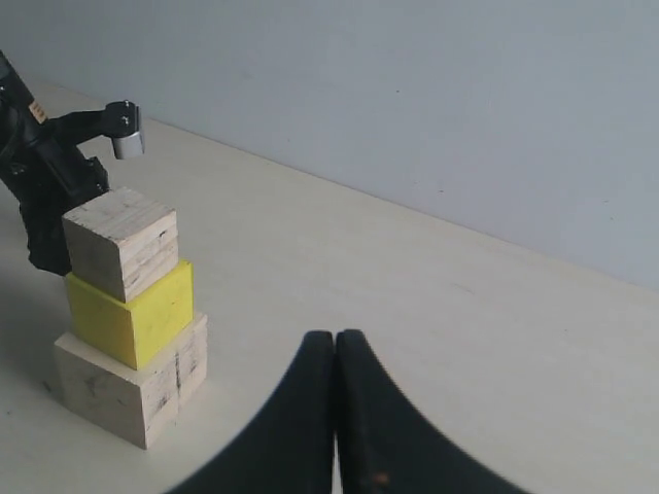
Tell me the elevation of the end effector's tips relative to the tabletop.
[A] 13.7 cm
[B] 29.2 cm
[B]

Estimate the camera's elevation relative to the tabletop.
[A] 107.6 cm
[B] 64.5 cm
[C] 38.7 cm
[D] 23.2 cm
[C]

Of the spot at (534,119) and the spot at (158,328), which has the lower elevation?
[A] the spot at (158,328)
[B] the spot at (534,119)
[A]

